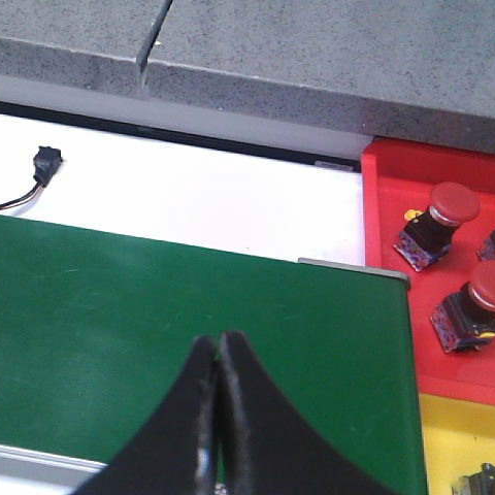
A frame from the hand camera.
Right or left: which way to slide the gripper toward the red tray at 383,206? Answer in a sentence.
With respect to the fingers, the red tray at 383,206 is located on the right.
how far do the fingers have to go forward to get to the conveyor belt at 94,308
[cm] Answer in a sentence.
The gripper's remaining advance to be level with the conveyor belt at 94,308 is 18.5 centimeters.
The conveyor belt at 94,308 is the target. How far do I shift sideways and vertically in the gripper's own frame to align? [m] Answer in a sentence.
In gripper coordinates, pointing the fingers straight at the conveyor belt at 94,308 calls for a shift of 0.080 meters left and 0.084 meters down.
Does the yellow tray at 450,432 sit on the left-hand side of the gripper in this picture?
No
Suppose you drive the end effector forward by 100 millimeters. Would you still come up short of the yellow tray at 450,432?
Yes
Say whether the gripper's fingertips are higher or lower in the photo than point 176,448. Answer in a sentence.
In the photo, the gripper's fingertips appear higher than point 176,448.
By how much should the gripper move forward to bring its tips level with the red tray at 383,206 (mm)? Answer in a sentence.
The along-axis distance from the fingertips to the red tray at 383,206 works out to 365 millimeters.
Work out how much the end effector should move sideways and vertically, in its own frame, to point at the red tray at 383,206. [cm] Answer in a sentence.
To line the gripper up with the red tray at 383,206 in its own frame, it should move 15.4 centimeters right and 7.3 centimeters down.
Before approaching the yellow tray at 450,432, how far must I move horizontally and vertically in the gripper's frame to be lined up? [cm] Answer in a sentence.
To line the gripper up with the yellow tray at 450,432 in its own frame, it should move 15.9 centimeters right and 18.2 centimeters down.
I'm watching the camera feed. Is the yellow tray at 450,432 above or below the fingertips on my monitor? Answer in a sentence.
In the photo, the yellow tray at 450,432 is below the fingertips.
